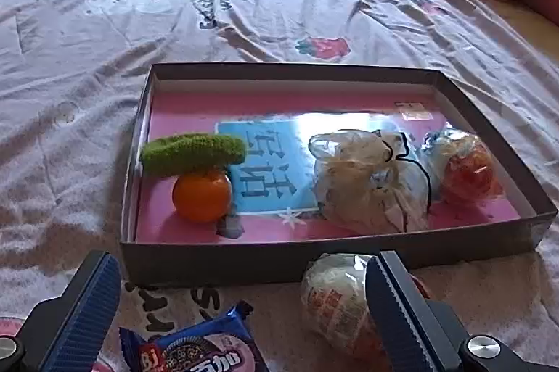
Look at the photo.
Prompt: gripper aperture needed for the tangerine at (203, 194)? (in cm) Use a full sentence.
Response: From the image, the width of the tangerine at (203, 194) is estimated at 3.9 centimetres.

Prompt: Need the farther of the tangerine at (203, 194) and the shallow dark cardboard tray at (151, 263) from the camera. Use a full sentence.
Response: Measured from the camera, the farther of the tangerine at (203, 194) and the shallow dark cardboard tray at (151, 263) is the tangerine.

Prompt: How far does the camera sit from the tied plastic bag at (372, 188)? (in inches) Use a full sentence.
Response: From where the picture was taken, the tied plastic bag at (372, 188) is about 11.4 inches away.

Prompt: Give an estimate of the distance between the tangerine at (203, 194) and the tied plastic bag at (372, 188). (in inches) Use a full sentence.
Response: The Euclidean distance from the tangerine at (203, 194) to the tied plastic bag at (372, 188) measures 4.4 inches.

